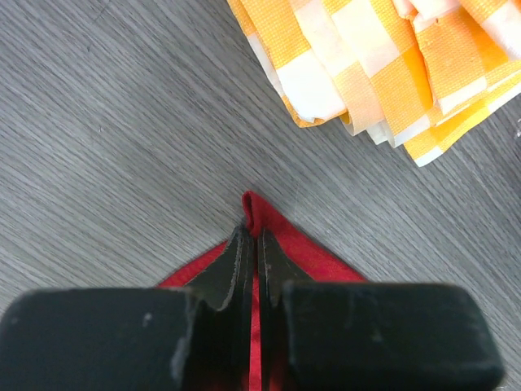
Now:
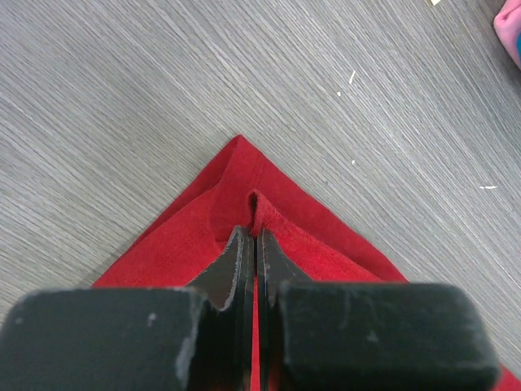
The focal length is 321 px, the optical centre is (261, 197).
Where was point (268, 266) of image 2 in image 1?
on the gripper
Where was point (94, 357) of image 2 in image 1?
on the gripper
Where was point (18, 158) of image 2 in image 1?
out of view
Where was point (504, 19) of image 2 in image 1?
out of view
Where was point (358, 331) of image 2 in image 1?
on the gripper
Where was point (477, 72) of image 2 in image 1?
[498, 252]
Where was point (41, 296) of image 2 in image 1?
on the gripper
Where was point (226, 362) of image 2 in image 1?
on the gripper
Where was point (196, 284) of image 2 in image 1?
on the gripper
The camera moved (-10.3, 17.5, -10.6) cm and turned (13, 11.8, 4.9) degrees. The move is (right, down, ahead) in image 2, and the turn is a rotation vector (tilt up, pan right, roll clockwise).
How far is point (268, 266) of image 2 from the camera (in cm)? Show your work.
In image 1: it moves with the camera, so can't triangulate
Depth ≈ 9.6 cm
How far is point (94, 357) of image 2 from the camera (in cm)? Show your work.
In image 1: it moves with the camera, so can't triangulate
Depth ≈ 3.0 cm
